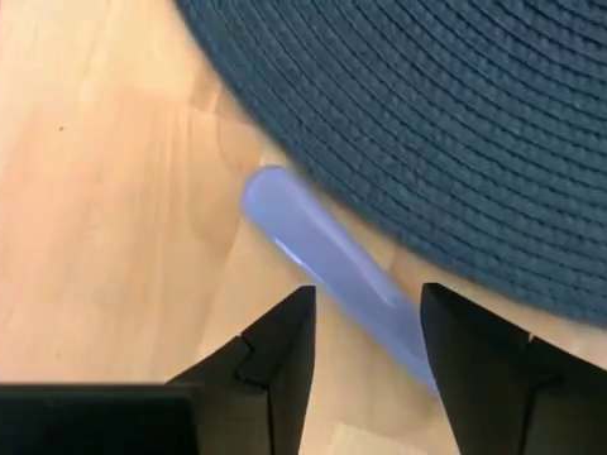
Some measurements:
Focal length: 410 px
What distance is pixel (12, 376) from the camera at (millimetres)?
About 132 mm.

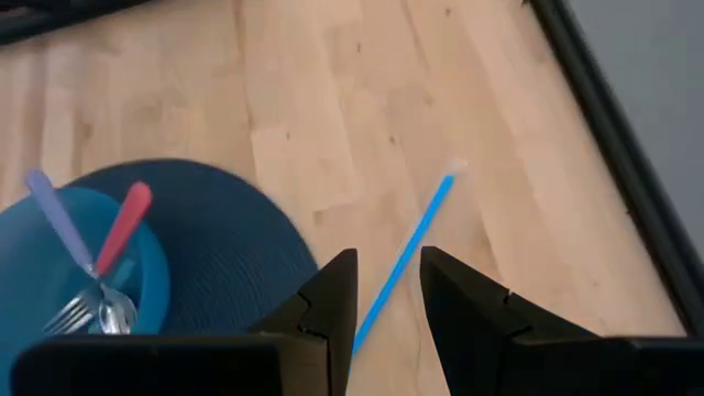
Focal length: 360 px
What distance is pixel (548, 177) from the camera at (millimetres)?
About 299 mm.

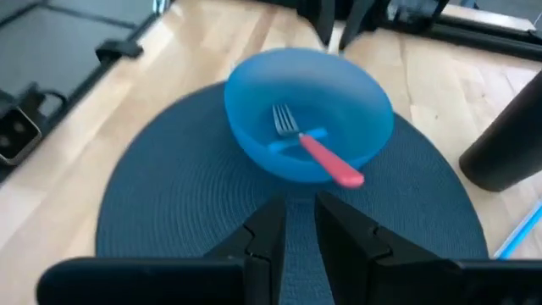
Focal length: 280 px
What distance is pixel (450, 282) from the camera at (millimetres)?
About 36 mm.

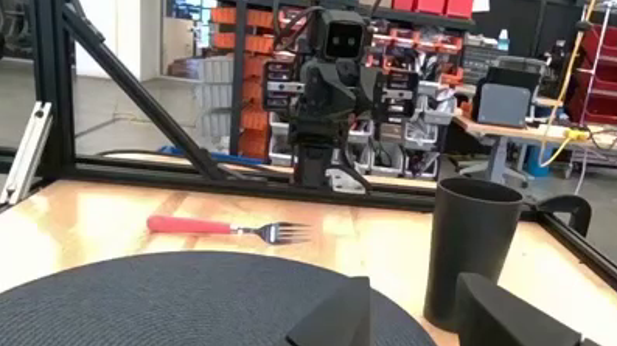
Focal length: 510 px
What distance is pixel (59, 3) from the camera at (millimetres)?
About 689 mm.

